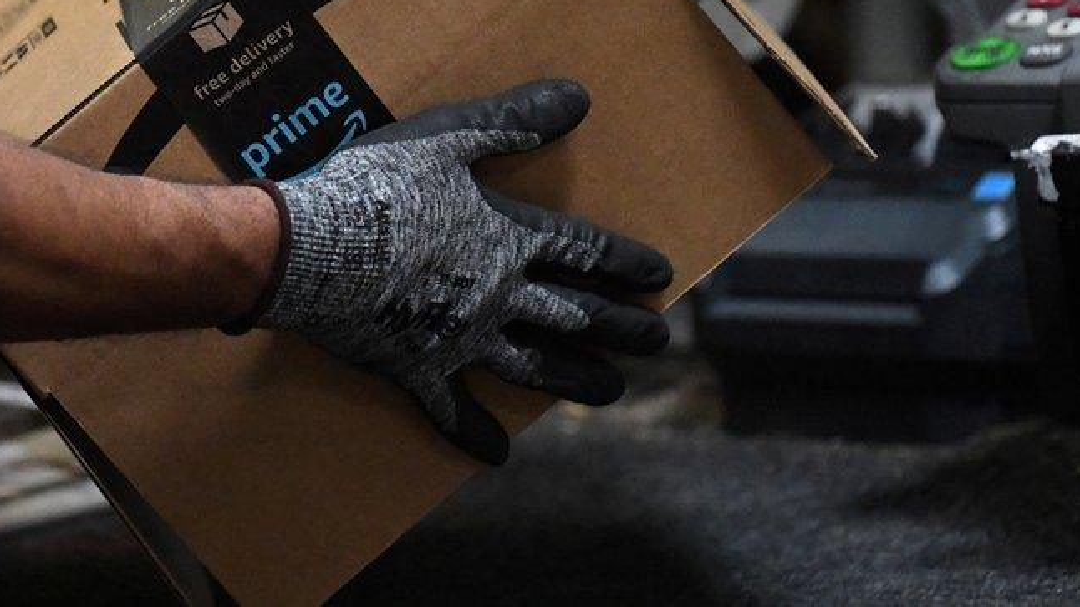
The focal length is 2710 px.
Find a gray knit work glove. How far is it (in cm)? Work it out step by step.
Position in the image: (460, 265)
Endpoints: (276, 191), (667, 341)
Size in the image = √((667 − 276)² + (341 − 191)²) = 419 px
Physical size ≈ 20.0 cm
Distance = focal length × physical size ÷ size in the image = 2710 × 20.0 ÷ 419 = 129.4 cm
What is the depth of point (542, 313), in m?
1.325
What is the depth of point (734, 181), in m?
1.327
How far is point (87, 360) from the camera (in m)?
1.312
